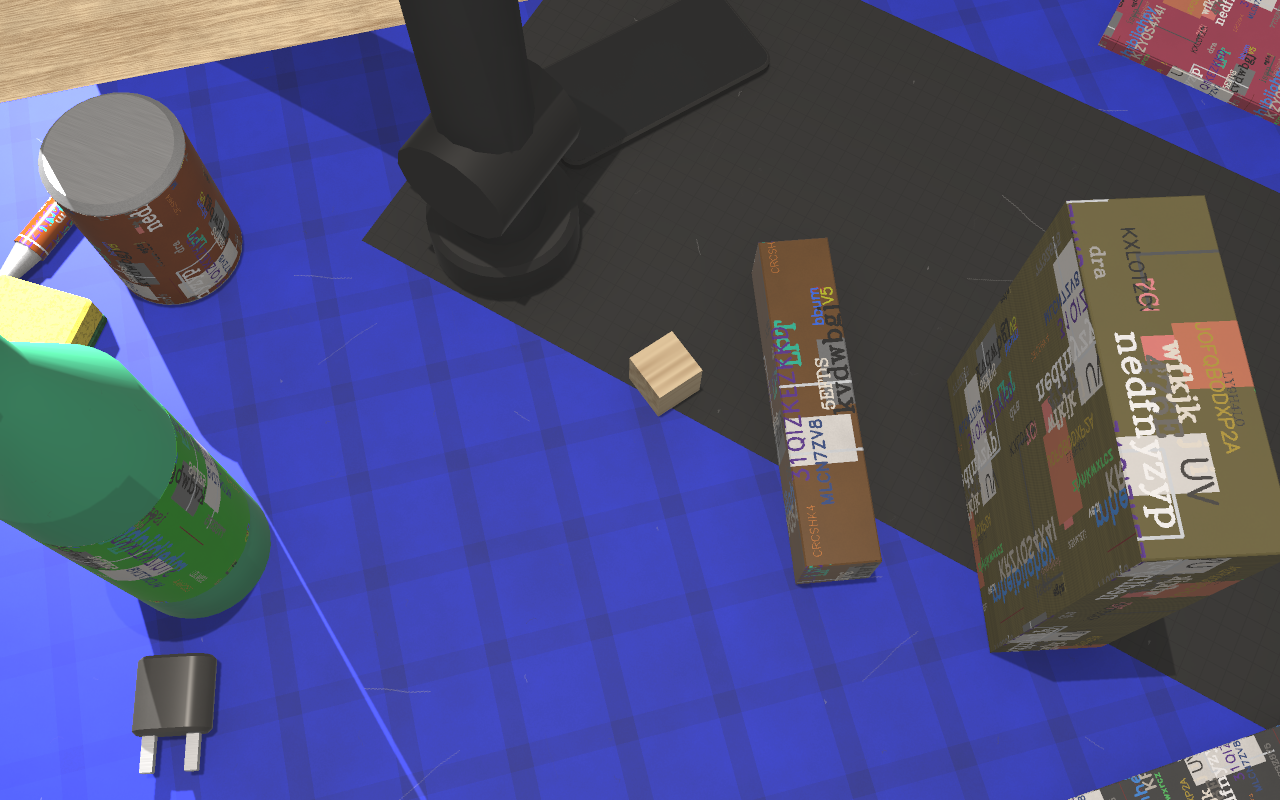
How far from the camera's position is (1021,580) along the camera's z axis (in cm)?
58.4

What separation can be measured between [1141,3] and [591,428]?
45.9 centimetres

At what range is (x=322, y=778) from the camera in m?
0.610

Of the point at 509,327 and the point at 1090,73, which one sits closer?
the point at 509,327

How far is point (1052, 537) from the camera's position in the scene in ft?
1.775

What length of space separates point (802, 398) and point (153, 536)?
329 millimetres

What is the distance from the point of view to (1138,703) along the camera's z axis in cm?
63.0

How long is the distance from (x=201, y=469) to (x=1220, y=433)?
43.2cm

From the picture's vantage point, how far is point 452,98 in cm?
55.9

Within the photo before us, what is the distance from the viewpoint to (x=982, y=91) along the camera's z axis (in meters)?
0.769

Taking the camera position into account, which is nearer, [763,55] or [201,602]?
[201,602]

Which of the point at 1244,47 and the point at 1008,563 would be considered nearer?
the point at 1008,563

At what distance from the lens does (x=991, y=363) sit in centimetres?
61.4

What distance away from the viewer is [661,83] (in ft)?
2.485

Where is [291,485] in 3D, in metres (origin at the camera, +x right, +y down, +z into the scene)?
(-0.192, 0.047, 0.666)

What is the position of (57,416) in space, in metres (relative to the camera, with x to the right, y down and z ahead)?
(-0.214, 0.006, 0.443)

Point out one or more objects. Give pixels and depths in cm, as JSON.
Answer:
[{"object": "box", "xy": [1112, 431], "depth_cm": 47.3}, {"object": "block", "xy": [665, 373], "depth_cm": 66.3}]

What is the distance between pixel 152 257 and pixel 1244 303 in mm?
625
